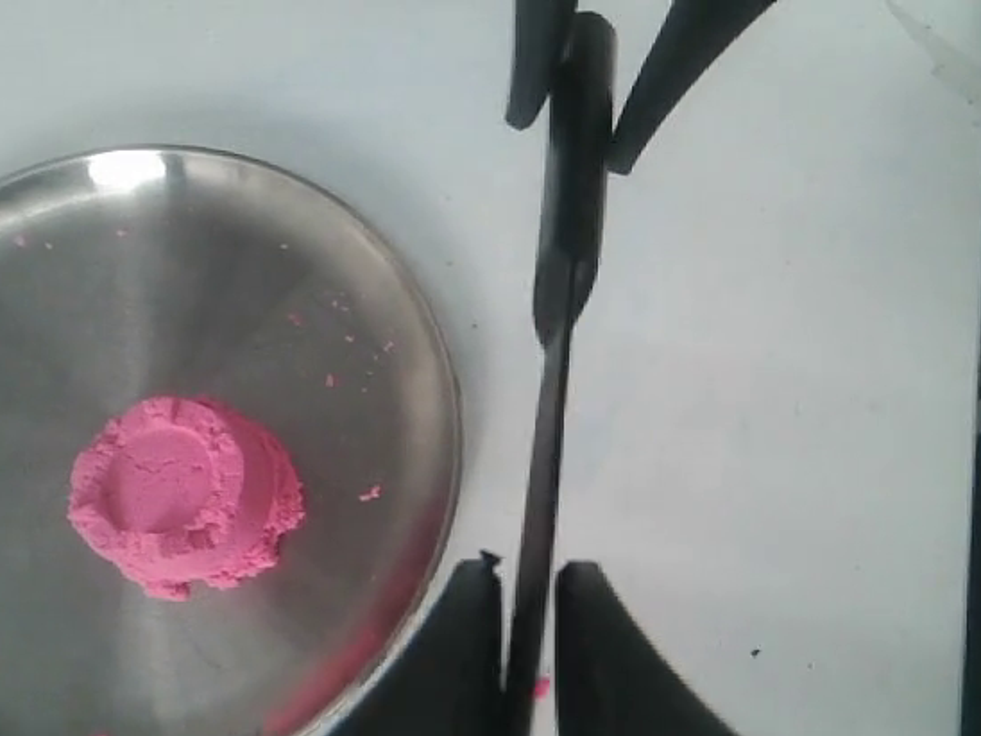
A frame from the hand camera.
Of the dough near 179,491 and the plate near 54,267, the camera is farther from the plate.
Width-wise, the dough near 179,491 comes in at 81 millimetres.
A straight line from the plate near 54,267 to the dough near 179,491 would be 133 millimetres long.
